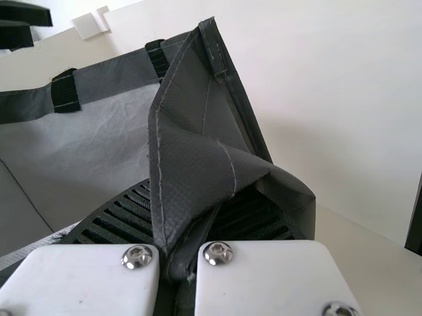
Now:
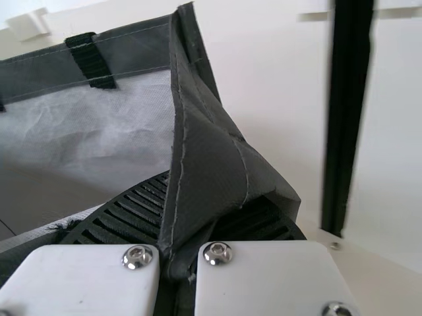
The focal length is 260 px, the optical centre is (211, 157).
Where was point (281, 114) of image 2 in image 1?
[372, 111]
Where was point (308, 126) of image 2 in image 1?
[410, 125]
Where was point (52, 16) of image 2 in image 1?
[111, 13]
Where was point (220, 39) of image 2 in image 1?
[300, 22]
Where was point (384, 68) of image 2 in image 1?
out of view
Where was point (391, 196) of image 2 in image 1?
out of view
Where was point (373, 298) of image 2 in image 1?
out of view
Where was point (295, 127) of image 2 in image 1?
[389, 127]
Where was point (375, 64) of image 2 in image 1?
out of view
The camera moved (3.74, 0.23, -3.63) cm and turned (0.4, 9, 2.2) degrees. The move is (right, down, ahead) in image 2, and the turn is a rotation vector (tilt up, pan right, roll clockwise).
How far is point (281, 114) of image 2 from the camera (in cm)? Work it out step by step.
Match in image 1: (372, 111)
Lens distortion: small
Corrected for the turn = (372, 111) rotated by (-0.4, -9, -2.2) degrees = (318, 111)
Disparity in x = 318 − 281 = 37 px
Pixels from centre = 318 − 211 = 107 px
Depth = (focal length × move right − pixels from centre × move ahead) / disparity = (260 × 3.74 − 107 × (-3.63)) / 37 = (972.4 − (-388.41)) / 37 = 1360.81 / 37 = 36.8 cm
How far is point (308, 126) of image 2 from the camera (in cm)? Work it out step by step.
Match in image 1: (410, 125)
Lens distortion: small
Corrected for the turn = (410, 125) rotated by (-0.4, -9, -2.2) degrees = (350, 124)
Disparity in x = 350 − 308 = 42 px
Pixels from centre = 350 − 211 = 139 px
Depth = (focal length × move right − pixels from centre × move ahead) / disparity = (260 × 3.74 − 139 × (-3.63)) / 42 = (972.4 − (-504.57)) / 42 = 1476.97 / 42 = 35.2 cm
